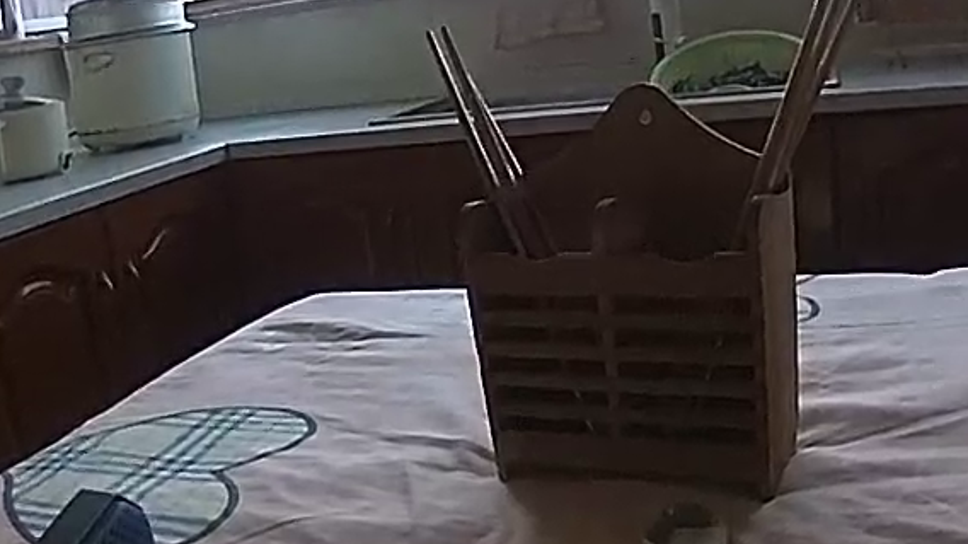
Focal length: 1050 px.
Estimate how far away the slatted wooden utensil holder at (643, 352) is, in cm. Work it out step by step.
Real span ≈ 17.9 cm
Edges: (628, 91), (628, 476)
Span in pixels = 476 − 91 = 385 px
Depth = focal length × real span ÷ span in pixels = 1050 × 17.9 ÷ 385 = 48.8 cm
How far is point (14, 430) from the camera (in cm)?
123.6
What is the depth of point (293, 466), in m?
0.504
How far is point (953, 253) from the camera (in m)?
1.577
